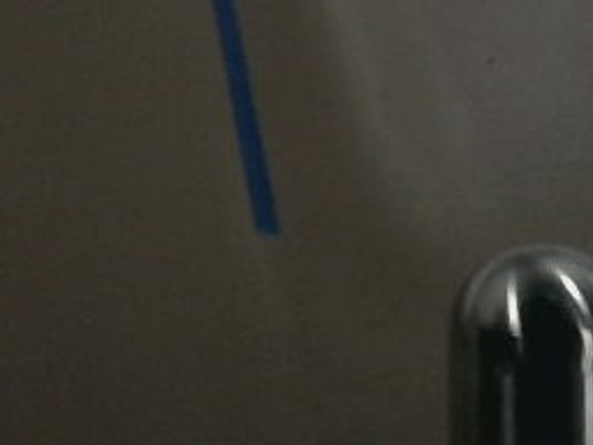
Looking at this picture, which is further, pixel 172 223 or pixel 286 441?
pixel 172 223

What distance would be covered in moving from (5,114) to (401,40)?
177mm

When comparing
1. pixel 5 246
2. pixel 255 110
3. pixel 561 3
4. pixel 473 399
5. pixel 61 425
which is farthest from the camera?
pixel 561 3

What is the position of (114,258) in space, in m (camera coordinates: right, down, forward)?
(-0.070, 0.013, 0.442)

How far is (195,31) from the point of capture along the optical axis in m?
0.497

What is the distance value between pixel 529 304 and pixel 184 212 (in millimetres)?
341

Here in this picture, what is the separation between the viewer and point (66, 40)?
48.8 centimetres

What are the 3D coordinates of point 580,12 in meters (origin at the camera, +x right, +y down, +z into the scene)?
(0.142, -0.105, 0.523)

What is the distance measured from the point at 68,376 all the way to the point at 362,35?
200 mm

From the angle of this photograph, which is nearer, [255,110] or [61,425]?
[61,425]

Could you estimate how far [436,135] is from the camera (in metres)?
0.482

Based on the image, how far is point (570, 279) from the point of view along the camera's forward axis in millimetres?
122

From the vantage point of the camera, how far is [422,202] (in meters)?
0.464

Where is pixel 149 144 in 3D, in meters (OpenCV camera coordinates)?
(-0.061, -0.033, 0.467)

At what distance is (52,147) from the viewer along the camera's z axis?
1.519ft

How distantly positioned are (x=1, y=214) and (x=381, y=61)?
0.176 metres

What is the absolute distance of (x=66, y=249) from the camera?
44.3cm

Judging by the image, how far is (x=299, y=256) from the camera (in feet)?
1.470

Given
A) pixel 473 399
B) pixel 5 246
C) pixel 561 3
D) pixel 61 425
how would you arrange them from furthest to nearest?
pixel 561 3
pixel 5 246
pixel 61 425
pixel 473 399

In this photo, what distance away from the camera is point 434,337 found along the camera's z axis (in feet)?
1.427

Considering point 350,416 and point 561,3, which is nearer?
point 350,416

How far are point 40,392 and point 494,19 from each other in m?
0.264

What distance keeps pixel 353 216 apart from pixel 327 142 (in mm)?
38
